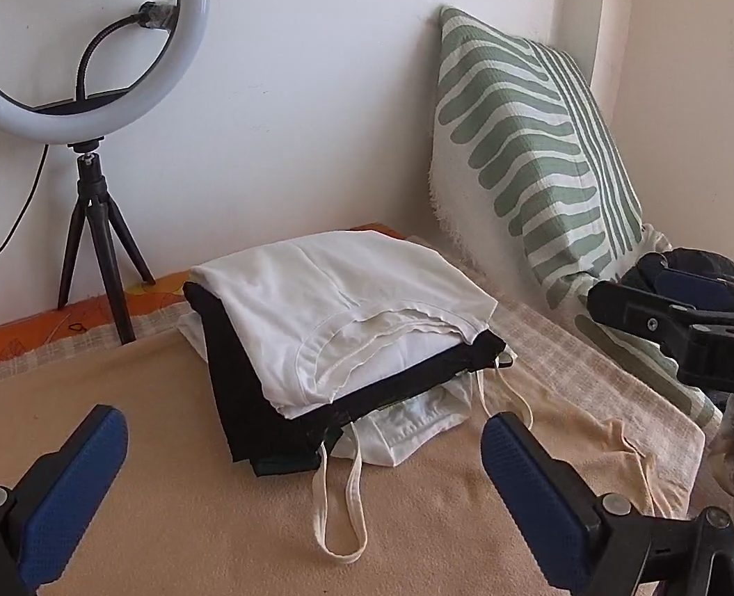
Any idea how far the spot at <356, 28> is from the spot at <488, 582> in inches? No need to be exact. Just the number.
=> 26
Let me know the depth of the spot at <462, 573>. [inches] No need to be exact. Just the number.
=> 10
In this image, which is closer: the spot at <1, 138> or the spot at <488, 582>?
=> spot at <488, 582>
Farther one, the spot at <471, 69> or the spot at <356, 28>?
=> spot at <471, 69>
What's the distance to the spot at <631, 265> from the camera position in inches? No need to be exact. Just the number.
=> 32
